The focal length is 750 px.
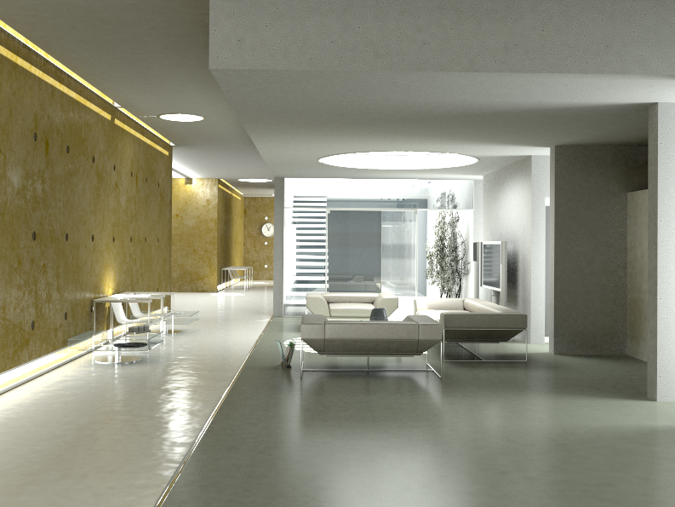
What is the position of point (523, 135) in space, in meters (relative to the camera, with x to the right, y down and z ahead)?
(2.20, -1.39, 8.88)

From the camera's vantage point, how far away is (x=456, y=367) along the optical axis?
8.65 metres

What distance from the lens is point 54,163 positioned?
321 inches

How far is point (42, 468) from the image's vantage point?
15.2 ft

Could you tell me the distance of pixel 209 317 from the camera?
1436 centimetres

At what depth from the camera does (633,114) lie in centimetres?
746

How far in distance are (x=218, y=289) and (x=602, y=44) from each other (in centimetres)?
1779

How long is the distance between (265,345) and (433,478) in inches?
240

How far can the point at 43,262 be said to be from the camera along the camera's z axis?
7.88 metres

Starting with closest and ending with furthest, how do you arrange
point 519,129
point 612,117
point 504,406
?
point 504,406
point 612,117
point 519,129

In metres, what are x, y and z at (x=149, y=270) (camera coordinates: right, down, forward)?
(-3.22, 0.29, 12.91)

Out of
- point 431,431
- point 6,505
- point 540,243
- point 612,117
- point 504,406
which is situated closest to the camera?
point 6,505

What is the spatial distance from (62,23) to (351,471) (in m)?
4.59

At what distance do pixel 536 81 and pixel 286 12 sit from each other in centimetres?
205

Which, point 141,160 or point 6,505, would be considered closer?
point 6,505

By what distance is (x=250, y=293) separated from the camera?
21547 millimetres

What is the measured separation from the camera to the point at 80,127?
356 inches

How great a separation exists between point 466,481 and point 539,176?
23.3 ft

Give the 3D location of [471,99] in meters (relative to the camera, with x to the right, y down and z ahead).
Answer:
(1.21, -1.38, 6.74)

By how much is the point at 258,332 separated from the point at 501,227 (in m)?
4.36

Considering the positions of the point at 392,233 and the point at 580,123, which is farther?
the point at 392,233

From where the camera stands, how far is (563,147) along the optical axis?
32.0 ft

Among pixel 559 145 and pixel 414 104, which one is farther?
pixel 559 145
